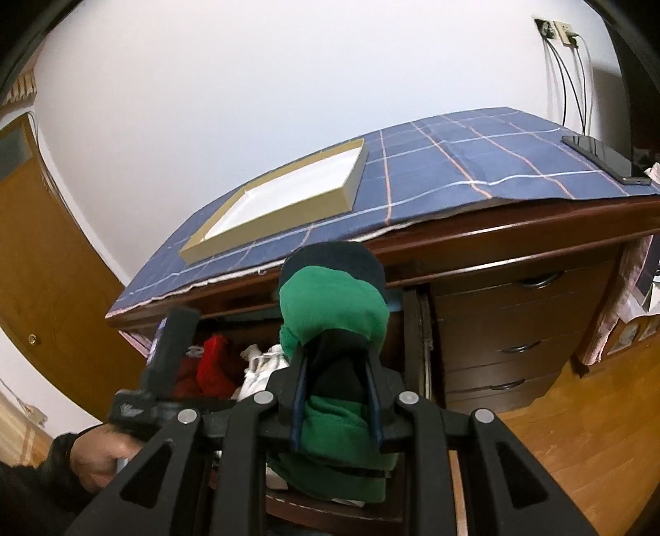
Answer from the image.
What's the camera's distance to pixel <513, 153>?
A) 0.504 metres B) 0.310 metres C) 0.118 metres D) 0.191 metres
D
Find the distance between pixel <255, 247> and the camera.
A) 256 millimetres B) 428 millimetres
A
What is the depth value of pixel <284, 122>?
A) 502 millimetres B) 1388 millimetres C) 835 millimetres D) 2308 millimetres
A
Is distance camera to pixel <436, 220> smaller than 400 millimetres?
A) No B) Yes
B
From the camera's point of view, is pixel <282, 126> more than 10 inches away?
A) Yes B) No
A
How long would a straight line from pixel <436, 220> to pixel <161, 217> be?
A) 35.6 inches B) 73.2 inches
A
